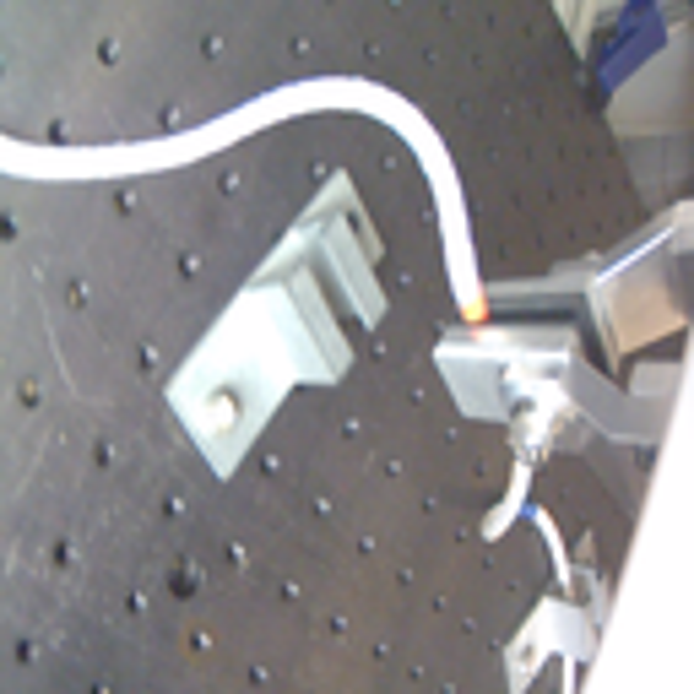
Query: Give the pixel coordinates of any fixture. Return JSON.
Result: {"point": [273, 333]}
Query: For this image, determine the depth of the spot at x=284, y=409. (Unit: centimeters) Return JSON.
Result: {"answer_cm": 19.1}
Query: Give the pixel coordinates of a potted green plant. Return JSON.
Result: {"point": null}
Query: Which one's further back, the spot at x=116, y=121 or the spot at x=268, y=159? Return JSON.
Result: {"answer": "spot at x=268, y=159"}
